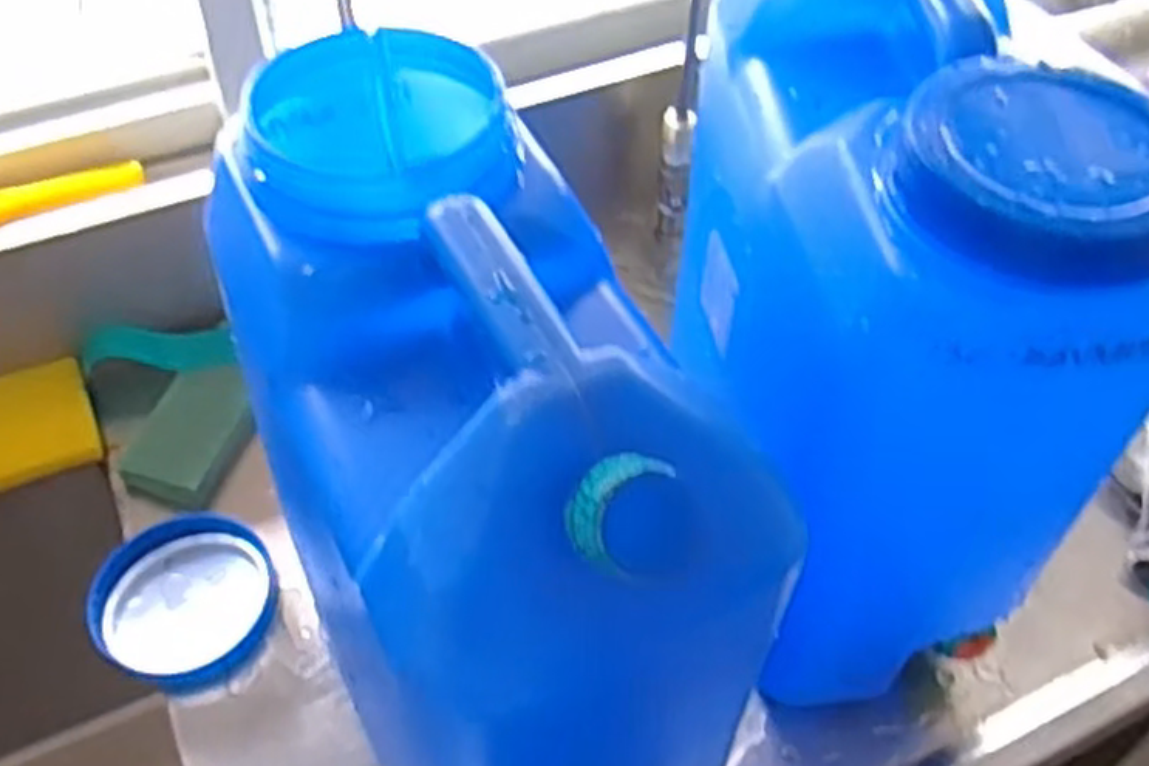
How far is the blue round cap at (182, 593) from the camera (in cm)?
77.1
